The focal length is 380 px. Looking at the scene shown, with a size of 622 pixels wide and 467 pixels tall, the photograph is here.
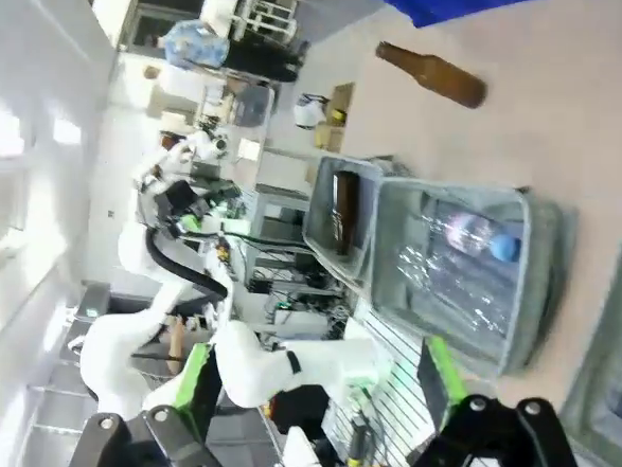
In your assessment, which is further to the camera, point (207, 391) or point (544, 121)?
point (544, 121)

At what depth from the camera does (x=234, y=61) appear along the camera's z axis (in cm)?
402.3

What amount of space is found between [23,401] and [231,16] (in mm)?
5004

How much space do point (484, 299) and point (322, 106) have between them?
2.720 m

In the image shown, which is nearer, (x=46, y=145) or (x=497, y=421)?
(x=497, y=421)

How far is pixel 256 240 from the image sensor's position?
229.4 centimetres

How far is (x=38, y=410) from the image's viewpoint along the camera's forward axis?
2.977 m

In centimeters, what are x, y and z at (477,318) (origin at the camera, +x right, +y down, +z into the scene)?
(23.6, 11.9, 49.6)

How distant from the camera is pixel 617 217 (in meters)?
0.326

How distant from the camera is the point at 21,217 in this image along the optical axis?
9.000ft

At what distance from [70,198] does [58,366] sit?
2.097m

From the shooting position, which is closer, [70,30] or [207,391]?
[207,391]

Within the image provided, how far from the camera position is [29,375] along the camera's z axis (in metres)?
2.894

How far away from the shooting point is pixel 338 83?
323.8cm

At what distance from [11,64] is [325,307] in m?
3.024

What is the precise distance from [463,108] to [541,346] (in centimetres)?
39.7

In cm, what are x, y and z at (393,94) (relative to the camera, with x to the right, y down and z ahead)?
(18.1, -30.6, 78.8)

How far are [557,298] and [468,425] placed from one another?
0.394 meters

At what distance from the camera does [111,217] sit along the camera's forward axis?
5.364m

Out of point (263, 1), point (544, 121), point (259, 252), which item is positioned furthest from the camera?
point (263, 1)

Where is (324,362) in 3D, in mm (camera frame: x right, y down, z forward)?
(34, 319, 905)

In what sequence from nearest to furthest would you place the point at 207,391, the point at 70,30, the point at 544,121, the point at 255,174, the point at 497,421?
the point at 497,421, the point at 207,391, the point at 544,121, the point at 255,174, the point at 70,30

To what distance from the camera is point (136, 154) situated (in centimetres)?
529.9
